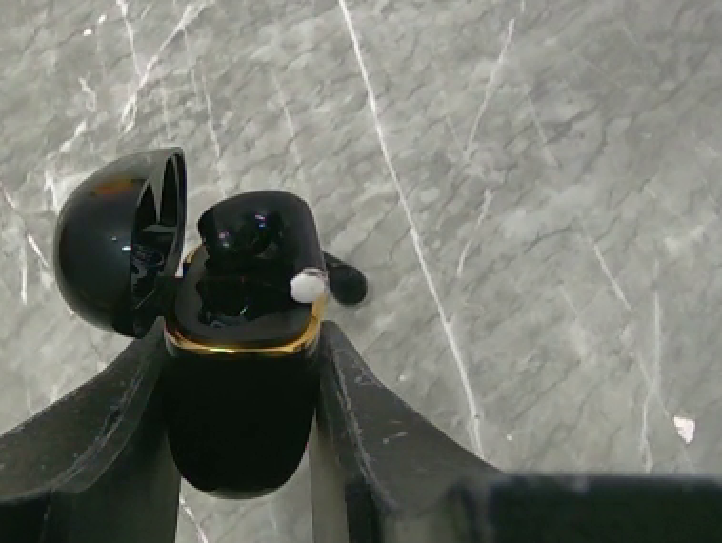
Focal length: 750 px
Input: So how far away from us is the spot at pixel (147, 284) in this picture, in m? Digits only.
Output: 0.102
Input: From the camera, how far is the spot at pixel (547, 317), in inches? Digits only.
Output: 12.2
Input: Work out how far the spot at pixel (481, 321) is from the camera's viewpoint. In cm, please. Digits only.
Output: 30.3
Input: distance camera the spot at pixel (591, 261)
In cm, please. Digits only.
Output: 32.4
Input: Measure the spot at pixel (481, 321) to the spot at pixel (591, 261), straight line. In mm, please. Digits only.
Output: 58
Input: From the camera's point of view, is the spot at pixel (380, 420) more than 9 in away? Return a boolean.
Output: false
